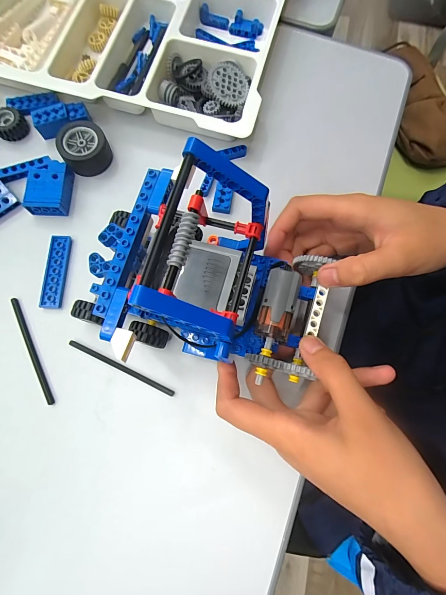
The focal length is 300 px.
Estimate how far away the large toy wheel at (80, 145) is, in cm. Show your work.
Edge pixels: (70, 122), (97, 175)
Physical span ≈ 5.4 cm
Span in pixels = √((97 − 70)² + (175 − 122)²) = 59 px
Distance = focal length × physical span ÷ span in pixels = 300 × 5.4 ÷ 59 = 27.5 cm
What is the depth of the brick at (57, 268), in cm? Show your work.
Edge pixels: (61, 235), (49, 309)
Physical span ≈ 6.3 cm
Span in pixels = √((61 − 49)² + (309 − 235)²) = 75 px
Distance = focal length × physical span ÷ span in pixels = 300 × 6.3 ÷ 75 = 25.2 cm
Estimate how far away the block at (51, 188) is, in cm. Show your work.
Edge pixels: (51, 160), (51, 216)
Physical span ≈ 5.0 cm
Span in pixels = 216 − 160 = 56 px
Distance = focal length × physical span ÷ span in pixels = 300 × 5.0 ÷ 56 = 26.8 cm
